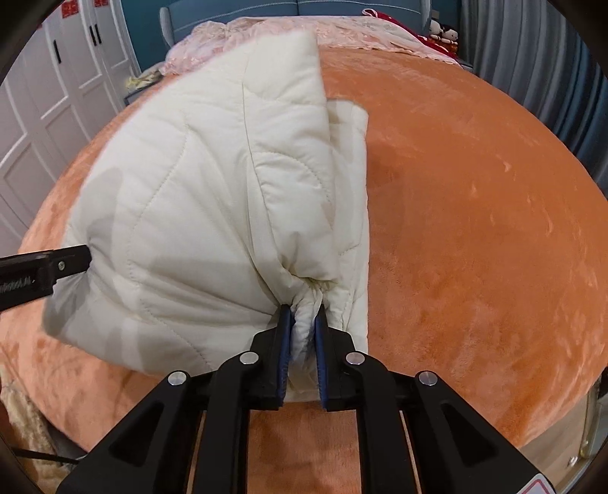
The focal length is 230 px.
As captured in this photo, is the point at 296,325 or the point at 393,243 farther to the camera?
the point at 393,243

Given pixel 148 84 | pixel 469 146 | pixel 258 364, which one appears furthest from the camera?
pixel 148 84

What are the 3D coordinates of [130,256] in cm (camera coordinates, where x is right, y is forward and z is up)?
(-9.0, 9.7, 0.0)

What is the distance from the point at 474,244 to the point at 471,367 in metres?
0.109

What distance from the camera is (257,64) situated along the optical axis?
118 millimetres

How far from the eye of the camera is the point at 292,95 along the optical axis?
0.358 feet

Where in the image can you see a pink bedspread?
(345, 34)

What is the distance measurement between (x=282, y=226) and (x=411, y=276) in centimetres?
11.4

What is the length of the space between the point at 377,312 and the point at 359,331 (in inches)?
1.50

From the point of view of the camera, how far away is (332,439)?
11.1 centimetres

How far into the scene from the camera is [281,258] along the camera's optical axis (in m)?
0.102

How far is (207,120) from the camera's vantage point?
107 mm

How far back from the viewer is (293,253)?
0.101 meters

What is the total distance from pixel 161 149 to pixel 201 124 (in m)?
0.027

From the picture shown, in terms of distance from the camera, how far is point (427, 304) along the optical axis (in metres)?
0.151

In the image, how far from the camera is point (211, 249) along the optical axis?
0.100 m

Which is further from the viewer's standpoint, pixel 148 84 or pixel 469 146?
pixel 148 84

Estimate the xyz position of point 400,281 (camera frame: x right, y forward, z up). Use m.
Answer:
(0.070, 0.163, -0.019)
